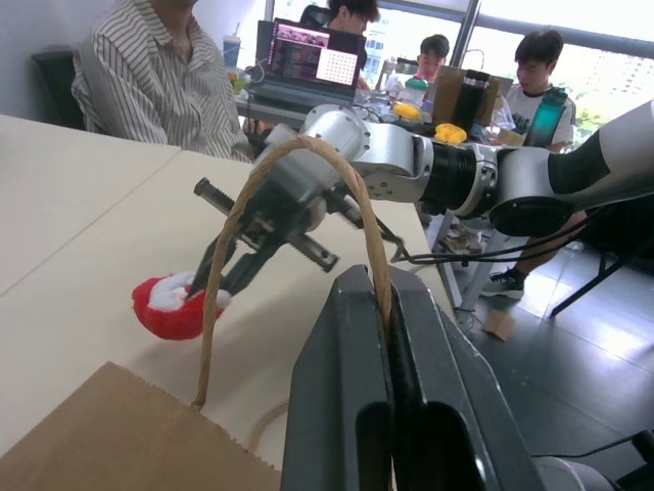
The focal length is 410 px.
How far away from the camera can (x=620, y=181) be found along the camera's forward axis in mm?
306

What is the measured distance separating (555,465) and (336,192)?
31.5cm

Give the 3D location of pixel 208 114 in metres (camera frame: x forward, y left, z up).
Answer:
(0.949, 0.281, 0.314)

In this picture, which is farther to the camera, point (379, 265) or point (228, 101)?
point (228, 101)

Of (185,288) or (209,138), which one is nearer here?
(185,288)

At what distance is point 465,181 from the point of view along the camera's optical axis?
1.184 feet

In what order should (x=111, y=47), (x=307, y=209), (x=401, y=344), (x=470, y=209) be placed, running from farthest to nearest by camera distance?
(x=111, y=47) → (x=470, y=209) → (x=307, y=209) → (x=401, y=344)

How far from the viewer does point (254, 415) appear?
11.15 inches

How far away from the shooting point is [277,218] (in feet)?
0.871

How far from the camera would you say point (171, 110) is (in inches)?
35.87

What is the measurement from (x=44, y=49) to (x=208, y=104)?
15.20 inches

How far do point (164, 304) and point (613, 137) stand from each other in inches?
13.80

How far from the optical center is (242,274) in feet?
0.918

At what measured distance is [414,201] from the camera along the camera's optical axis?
1.246ft

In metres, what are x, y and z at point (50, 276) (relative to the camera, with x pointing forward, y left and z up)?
(0.376, 0.261, -0.028)

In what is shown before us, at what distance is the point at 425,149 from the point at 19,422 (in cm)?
34.9

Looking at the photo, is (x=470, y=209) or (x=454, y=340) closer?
(x=454, y=340)

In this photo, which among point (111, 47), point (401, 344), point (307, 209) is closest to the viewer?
point (401, 344)

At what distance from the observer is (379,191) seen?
1.196 ft

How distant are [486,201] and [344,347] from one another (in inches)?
13.32

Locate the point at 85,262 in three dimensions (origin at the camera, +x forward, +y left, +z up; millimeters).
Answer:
(404, 245, -15)

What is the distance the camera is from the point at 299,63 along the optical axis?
1.137 m

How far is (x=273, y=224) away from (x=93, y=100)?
0.786 m
